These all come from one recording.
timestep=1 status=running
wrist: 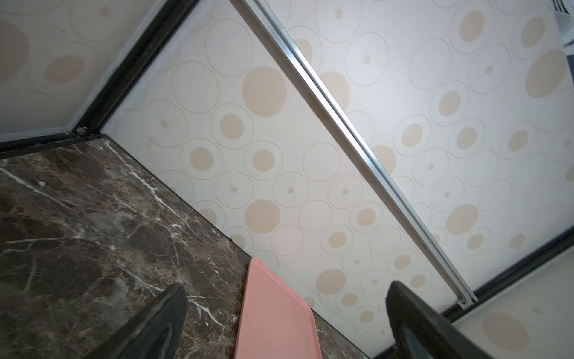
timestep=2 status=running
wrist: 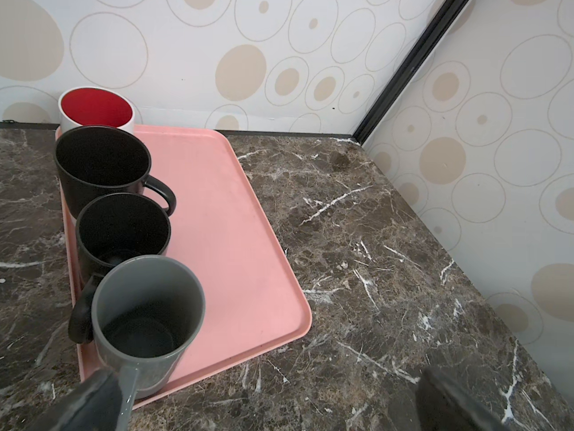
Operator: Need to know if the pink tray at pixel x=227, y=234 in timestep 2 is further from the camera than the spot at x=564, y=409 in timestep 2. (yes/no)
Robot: no
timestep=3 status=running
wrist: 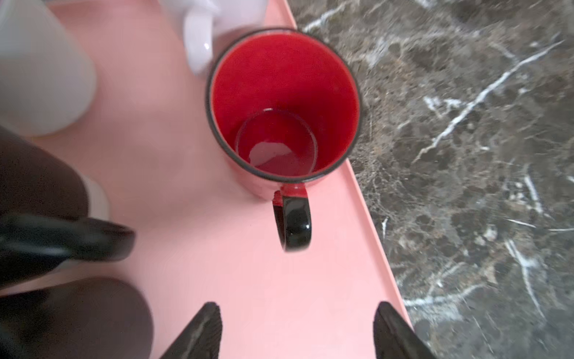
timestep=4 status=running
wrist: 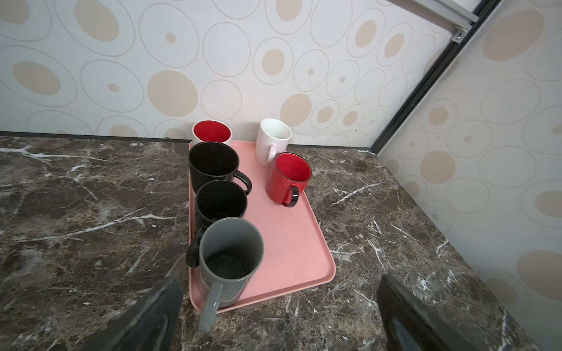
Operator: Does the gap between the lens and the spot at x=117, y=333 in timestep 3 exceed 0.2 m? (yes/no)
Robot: no
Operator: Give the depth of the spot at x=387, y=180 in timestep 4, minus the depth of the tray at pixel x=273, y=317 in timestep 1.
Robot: 0.209 m
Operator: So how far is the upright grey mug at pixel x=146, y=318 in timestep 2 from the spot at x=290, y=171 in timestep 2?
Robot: 0.385 m
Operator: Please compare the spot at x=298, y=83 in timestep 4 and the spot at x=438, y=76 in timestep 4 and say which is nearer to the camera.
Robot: the spot at x=298, y=83 in timestep 4
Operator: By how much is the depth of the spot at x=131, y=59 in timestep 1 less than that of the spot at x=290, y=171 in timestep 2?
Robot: 0.199 m
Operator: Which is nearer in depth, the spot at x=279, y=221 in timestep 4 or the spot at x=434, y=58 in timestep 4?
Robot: the spot at x=279, y=221 in timestep 4
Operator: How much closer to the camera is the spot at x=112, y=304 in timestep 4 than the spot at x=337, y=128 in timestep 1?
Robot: 0.251 m
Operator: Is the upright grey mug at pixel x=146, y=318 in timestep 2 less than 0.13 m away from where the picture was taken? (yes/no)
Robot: no
